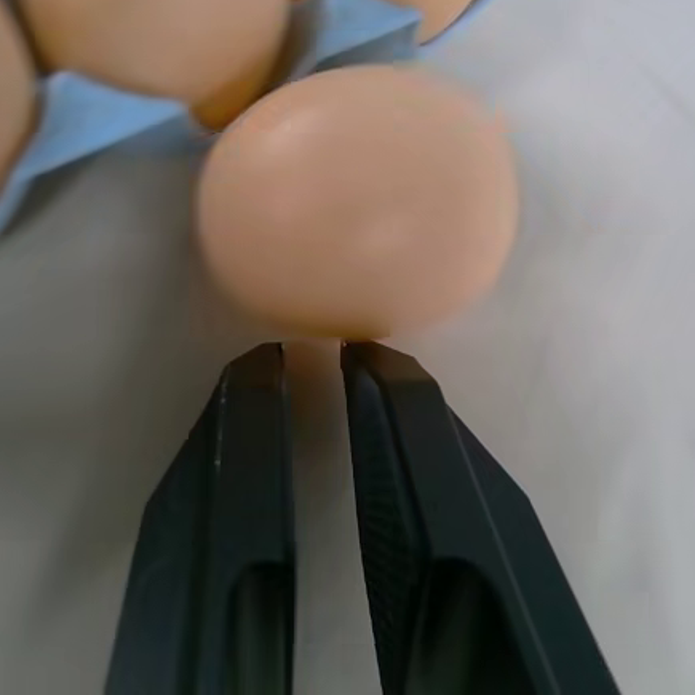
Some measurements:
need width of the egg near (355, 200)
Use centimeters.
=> 5
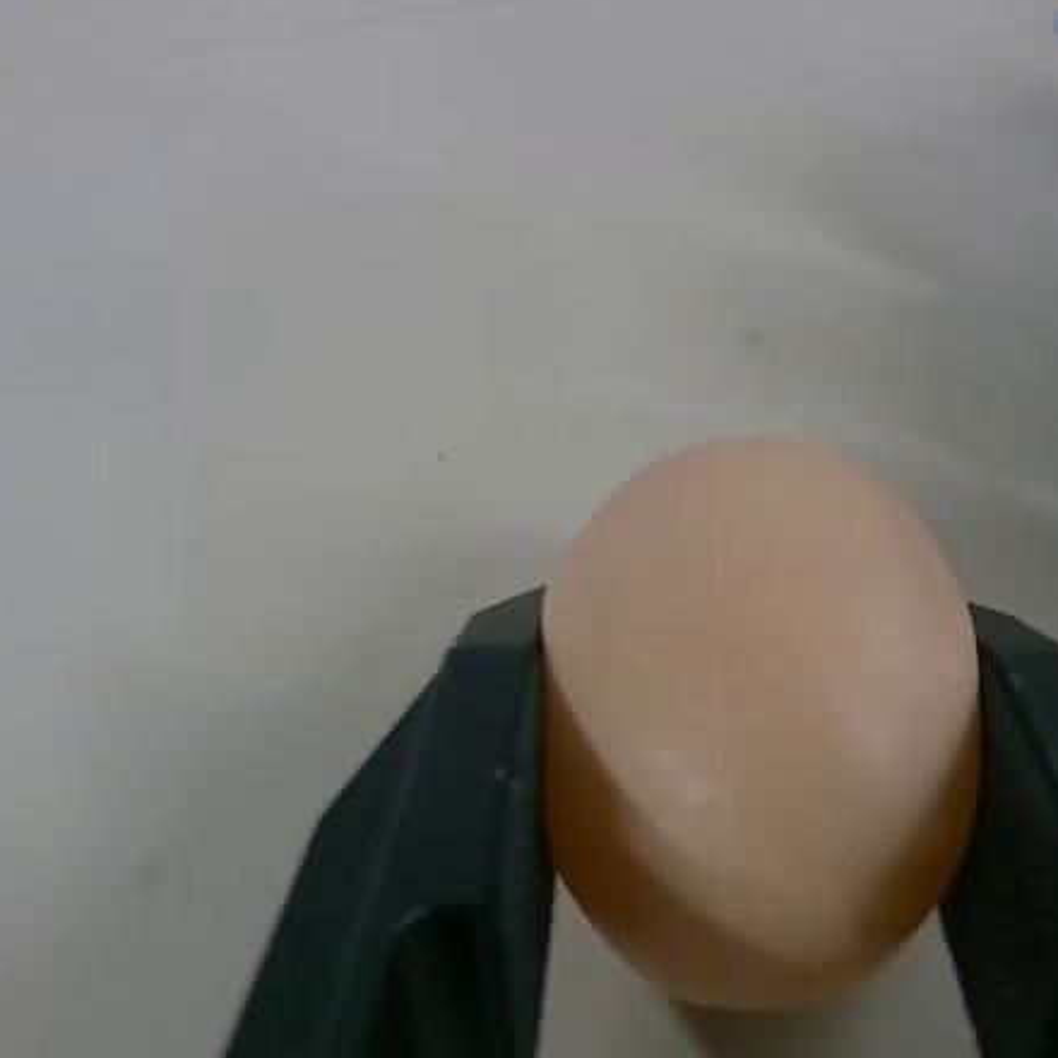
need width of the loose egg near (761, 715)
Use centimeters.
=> 3
